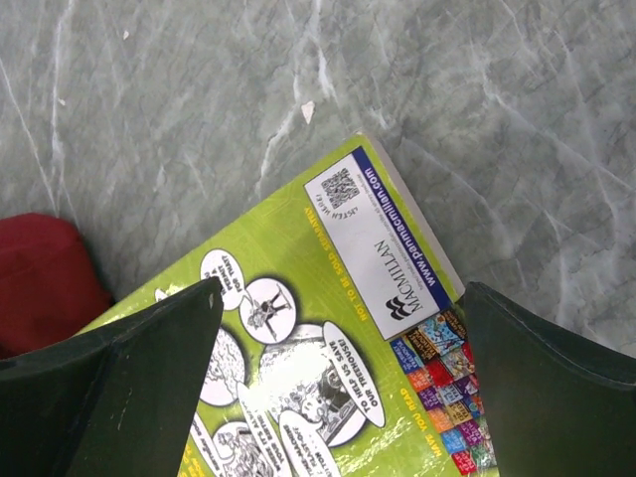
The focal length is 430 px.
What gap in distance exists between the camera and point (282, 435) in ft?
0.59

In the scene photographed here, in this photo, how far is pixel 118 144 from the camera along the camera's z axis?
27.9cm

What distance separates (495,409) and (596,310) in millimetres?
71

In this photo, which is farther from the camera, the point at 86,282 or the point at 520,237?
the point at 86,282

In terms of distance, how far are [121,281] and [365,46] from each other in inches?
8.64

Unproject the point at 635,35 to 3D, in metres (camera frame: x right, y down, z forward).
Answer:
(0.106, -0.068, 0.133)

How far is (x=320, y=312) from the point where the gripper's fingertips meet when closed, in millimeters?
24

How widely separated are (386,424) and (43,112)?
0.31m

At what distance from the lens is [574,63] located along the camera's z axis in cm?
14.4

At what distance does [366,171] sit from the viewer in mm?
161

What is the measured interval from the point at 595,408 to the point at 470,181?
118 mm

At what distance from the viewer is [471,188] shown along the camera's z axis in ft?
0.56

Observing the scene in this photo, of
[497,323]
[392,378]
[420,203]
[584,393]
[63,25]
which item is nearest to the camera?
[584,393]

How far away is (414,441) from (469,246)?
0.08m

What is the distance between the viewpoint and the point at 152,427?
0.10m

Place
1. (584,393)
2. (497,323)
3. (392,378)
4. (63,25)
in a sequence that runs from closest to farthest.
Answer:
1. (584,393)
2. (497,323)
3. (392,378)
4. (63,25)

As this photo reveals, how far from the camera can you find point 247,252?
0.18 metres

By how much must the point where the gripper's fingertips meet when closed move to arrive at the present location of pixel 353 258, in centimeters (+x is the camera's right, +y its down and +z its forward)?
(0.5, -1.0, 1.2)

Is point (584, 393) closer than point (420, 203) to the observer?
Yes

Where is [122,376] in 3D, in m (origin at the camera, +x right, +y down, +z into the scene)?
(-0.040, 0.028, 0.092)

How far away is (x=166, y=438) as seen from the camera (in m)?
0.11

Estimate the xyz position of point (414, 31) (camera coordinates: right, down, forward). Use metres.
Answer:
(0.040, -0.084, 0.172)

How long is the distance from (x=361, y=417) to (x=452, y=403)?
0.04 meters

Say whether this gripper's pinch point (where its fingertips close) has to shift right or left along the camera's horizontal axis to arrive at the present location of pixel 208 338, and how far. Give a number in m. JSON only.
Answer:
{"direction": "left", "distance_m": 0.043}

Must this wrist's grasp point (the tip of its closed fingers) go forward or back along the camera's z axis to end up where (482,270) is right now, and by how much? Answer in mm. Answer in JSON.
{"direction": "forward", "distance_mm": 23}

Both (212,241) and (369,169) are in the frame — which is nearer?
(369,169)

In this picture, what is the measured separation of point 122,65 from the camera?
266mm
